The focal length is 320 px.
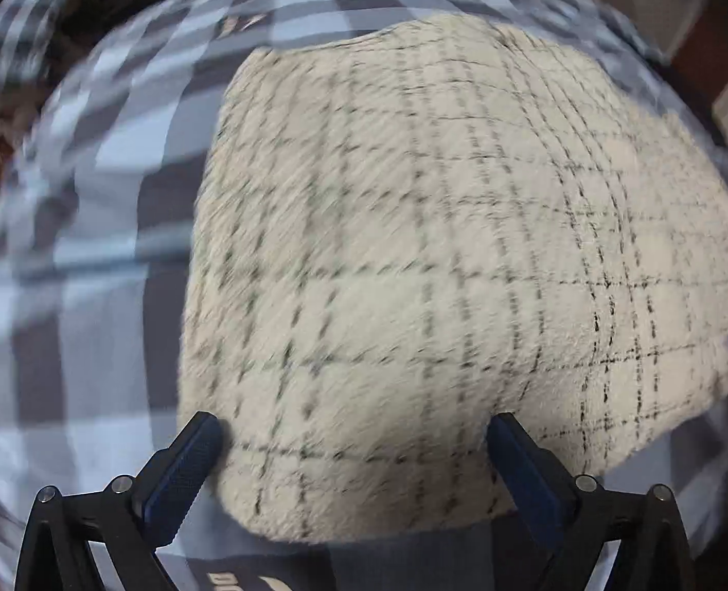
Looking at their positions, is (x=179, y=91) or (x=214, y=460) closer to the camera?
(x=214, y=460)

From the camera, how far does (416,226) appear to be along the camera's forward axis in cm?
13.9

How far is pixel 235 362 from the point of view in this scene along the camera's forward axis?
12.0 cm

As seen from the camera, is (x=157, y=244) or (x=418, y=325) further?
(x=157, y=244)

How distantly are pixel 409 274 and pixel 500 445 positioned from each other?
0.076 m

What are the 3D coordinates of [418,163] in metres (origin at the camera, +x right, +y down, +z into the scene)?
(0.028, -0.069, 0.154)

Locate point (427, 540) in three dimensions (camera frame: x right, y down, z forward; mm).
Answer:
(29, 107, 107)

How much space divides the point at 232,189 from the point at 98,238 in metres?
0.096

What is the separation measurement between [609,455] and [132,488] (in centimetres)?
18.7

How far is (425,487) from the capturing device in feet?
0.348

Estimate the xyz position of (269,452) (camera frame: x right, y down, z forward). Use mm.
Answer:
(-37, 61, 109)

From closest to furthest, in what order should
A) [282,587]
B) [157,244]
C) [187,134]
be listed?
[282,587], [157,244], [187,134]

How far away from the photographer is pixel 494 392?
0.379ft

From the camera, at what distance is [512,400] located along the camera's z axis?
114 mm

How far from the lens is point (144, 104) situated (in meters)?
0.202

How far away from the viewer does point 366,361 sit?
120mm

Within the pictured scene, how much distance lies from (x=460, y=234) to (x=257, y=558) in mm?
176

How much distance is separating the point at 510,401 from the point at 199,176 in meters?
0.198

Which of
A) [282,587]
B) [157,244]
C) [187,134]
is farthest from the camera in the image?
[187,134]

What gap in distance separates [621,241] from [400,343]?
14.6cm

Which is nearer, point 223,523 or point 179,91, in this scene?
point 223,523

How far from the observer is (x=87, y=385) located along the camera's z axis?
0.122 m

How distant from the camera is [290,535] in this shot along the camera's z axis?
0.324ft
